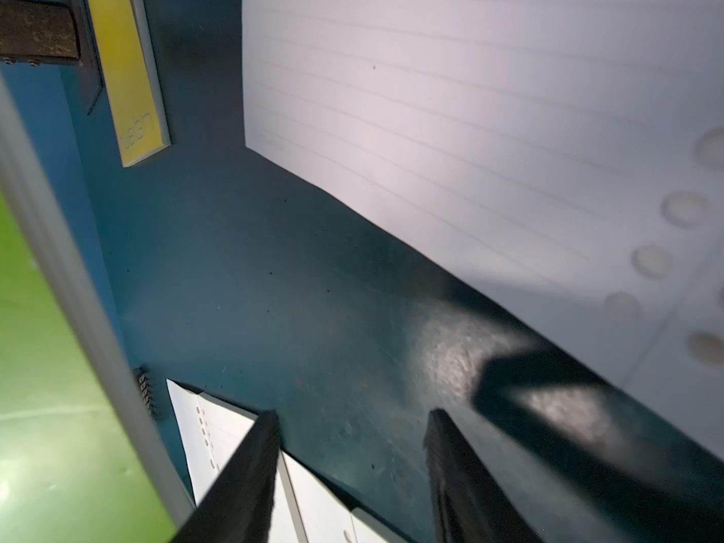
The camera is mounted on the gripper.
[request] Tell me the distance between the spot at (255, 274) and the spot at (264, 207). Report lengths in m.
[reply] 0.038
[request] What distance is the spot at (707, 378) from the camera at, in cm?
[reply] 6.5
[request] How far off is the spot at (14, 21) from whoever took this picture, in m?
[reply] 0.323
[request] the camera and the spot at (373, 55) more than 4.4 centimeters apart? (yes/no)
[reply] yes
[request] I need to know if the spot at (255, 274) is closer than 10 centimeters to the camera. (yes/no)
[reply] no
